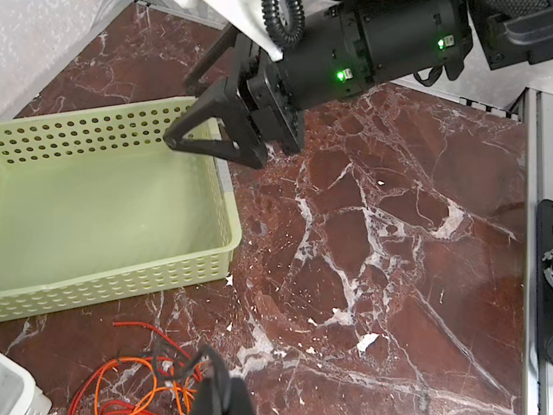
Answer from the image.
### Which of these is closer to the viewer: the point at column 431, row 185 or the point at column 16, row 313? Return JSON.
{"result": "point at column 16, row 313"}

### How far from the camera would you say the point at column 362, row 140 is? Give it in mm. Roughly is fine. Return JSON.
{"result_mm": 607}

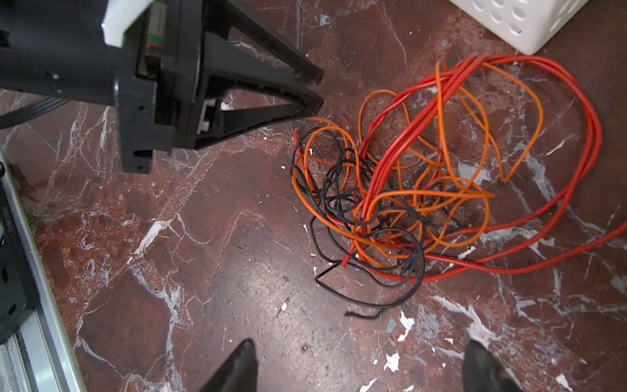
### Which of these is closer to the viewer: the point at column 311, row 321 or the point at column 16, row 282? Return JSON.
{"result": "point at column 311, row 321"}

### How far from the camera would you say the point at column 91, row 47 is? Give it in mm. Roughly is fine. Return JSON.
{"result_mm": 143}

